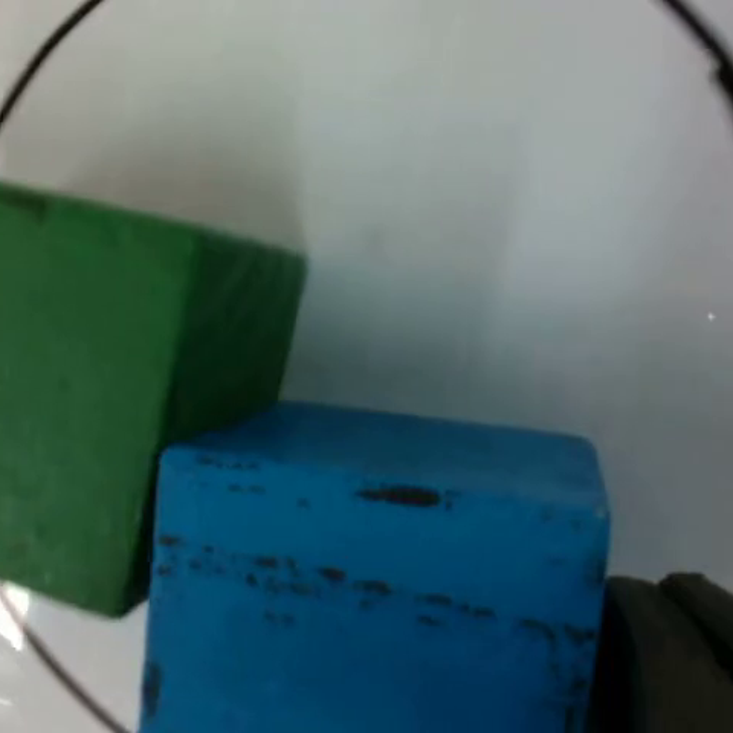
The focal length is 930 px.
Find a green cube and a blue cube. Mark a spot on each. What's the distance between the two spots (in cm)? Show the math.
Green cube: at (16, 342), depth: about 12.1 cm
Blue cube: at (368, 571), depth: about 10.6 cm
Offset across the image: about 5.2 cm
Depth offset = 12.1 - 10.6 = 1.5 cm
Total distance = sqrt(offset across the image^2 + depth offset^2) = sqrt(5.2^2 + 1.5^2) = 5.4 cm
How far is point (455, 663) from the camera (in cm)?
10.4
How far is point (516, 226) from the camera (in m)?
0.148
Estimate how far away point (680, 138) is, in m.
0.140
